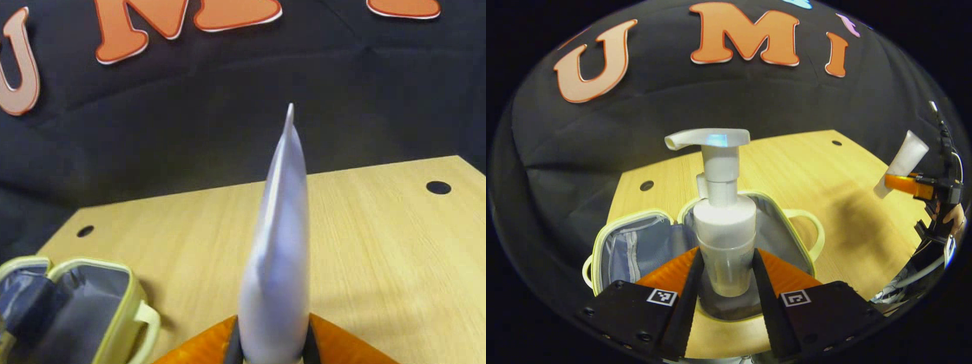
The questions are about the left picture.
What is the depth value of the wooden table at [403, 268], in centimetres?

33.5 cm

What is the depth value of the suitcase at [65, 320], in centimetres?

35.6 cm

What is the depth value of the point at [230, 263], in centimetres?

44.3 cm

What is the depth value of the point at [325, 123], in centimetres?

54.7 cm

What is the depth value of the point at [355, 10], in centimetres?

37.8 cm

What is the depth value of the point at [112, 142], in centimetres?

58.0 cm

